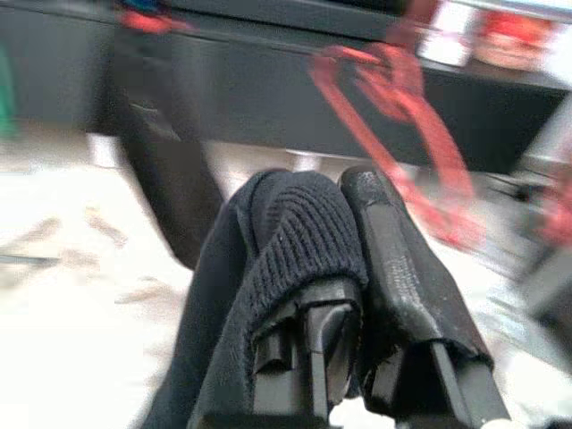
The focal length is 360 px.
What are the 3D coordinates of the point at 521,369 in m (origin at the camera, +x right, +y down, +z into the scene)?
(0.678, 0.467, 1.031)

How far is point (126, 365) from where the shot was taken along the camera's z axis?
85.3cm

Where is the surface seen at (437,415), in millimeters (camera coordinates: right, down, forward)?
(28, 39, 67)

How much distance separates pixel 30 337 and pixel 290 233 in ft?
3.447

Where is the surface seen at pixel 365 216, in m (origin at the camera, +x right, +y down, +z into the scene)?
(0.015, 0.002, 0.069)

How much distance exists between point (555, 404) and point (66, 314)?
4.295 feet

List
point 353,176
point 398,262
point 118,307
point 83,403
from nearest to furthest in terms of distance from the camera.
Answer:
point 398,262
point 353,176
point 83,403
point 118,307

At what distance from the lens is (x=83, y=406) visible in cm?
78.3

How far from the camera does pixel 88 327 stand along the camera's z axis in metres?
0.900

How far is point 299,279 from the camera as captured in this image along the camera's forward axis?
2.25 inches

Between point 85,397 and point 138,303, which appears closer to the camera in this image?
point 85,397

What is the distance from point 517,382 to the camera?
99.7 centimetres

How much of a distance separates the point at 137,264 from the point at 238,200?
3.518ft

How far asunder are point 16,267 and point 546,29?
1720mm

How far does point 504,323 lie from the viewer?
1155 millimetres

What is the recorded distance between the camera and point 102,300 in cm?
95.6

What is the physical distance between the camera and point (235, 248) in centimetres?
9.0

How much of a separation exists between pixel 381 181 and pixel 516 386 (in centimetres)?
120.0

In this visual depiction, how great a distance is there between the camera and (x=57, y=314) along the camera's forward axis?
35.77 inches

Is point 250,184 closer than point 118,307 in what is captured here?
Yes

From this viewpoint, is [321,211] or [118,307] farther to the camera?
[118,307]

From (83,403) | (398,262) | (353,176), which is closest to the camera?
(398,262)
